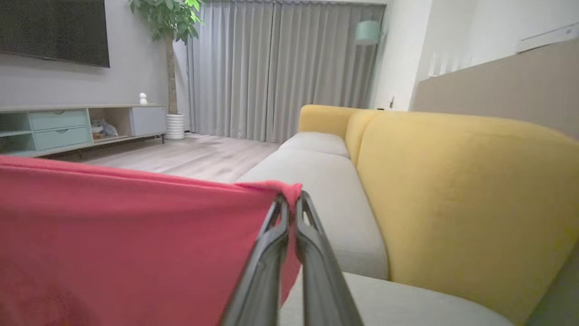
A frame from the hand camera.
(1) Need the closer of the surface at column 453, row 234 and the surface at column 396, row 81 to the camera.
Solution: The surface at column 453, row 234
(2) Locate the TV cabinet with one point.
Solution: column 67, row 127
